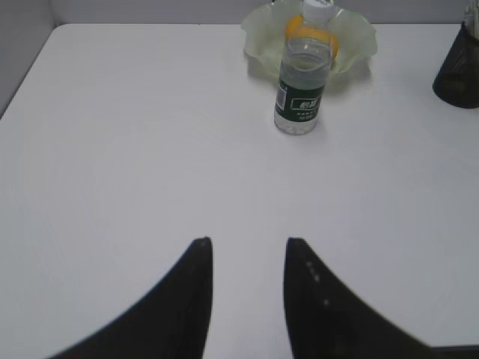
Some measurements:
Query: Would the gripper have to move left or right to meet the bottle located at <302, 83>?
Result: Right.
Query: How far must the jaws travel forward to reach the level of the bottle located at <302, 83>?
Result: 34.0 centimeters.
